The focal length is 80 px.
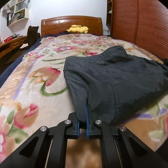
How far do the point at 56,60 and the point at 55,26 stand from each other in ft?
5.086

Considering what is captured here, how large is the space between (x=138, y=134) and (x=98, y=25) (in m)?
2.132

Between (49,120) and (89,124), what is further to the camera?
(49,120)

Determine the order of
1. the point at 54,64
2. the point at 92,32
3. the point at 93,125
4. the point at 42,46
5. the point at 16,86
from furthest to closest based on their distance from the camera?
the point at 92,32 → the point at 42,46 → the point at 54,64 → the point at 16,86 → the point at 93,125

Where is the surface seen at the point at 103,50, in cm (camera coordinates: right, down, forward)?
(15.4, -26.6, 58.9)

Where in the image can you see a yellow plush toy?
(77,29)

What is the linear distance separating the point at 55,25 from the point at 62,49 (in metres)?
1.303

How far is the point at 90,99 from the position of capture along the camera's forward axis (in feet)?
0.454

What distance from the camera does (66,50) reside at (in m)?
0.567

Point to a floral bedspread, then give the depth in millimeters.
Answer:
(32, 84), 256 millimeters

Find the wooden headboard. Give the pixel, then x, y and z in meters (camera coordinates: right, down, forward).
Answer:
(71, 23), at (-0.279, -1.367, 1.392)

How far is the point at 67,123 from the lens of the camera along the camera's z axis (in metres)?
0.069

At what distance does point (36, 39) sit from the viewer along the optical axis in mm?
1118

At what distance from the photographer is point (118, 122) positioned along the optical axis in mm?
140

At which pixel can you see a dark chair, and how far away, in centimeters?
[32, 34], 87.2 centimeters

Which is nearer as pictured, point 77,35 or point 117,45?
point 117,45

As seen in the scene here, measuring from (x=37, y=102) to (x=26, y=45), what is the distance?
148.2cm

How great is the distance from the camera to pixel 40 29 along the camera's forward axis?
1294 mm

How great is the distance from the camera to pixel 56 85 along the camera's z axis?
254 millimetres

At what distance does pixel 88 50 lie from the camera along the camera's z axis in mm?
572

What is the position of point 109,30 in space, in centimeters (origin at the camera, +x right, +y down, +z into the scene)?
(68.6, -146.7, 171.7)
